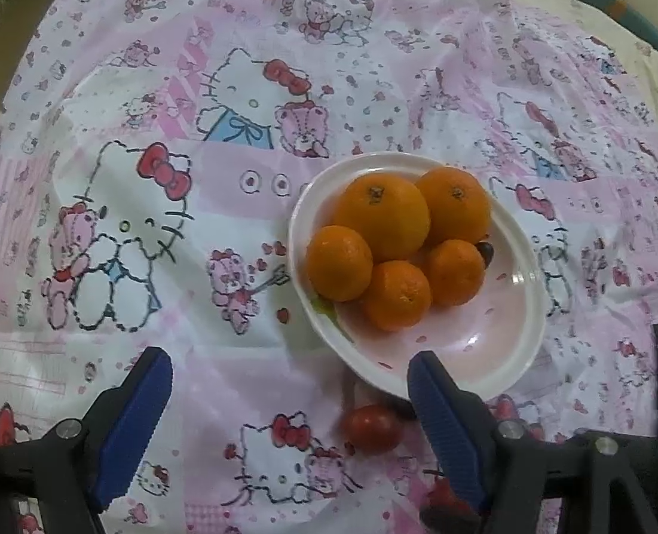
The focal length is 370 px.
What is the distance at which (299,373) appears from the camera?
203mm

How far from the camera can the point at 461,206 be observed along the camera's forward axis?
0.240 m

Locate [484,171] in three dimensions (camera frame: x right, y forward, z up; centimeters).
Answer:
(14.8, 31.7, 8.8)

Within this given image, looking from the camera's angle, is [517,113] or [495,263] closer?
[495,263]

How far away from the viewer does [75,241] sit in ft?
0.603

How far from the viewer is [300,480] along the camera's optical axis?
0.575ft

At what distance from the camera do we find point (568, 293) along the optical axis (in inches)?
10.80

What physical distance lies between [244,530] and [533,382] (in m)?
0.215

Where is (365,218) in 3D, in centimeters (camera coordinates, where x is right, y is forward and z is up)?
(2.2, 22.0, 2.9)

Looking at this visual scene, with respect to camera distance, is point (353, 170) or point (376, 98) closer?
point (353, 170)

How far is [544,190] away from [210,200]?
0.313m

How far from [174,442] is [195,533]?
2.03 inches

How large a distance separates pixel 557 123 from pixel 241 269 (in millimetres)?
431

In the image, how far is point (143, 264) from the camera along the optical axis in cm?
19.8

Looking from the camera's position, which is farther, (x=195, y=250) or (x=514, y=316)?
(x=514, y=316)

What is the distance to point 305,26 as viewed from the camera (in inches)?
13.80

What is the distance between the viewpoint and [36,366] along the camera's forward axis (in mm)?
156
